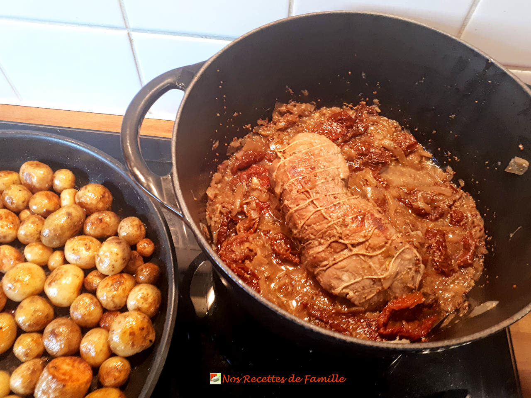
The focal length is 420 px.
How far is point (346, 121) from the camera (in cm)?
45.2
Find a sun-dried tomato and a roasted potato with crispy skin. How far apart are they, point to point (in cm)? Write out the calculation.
Sun-dried tomato: at (405, 318), depth ≈ 35.6 cm
Roasted potato with crispy skin: at (131, 333), depth ≈ 32.5 cm
Gap across the image ≈ 22.5 cm
Depth gap = 35.6 − 32.5 = 3.1 cm
Distance = √(gap across the image² + depth gap²) = √(22.5² + 3.1²) = 22.7 cm
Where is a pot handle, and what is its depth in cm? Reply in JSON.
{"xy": [132, 134], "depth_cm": 30.5}
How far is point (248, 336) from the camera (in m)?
0.360
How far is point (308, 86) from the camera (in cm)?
44.6
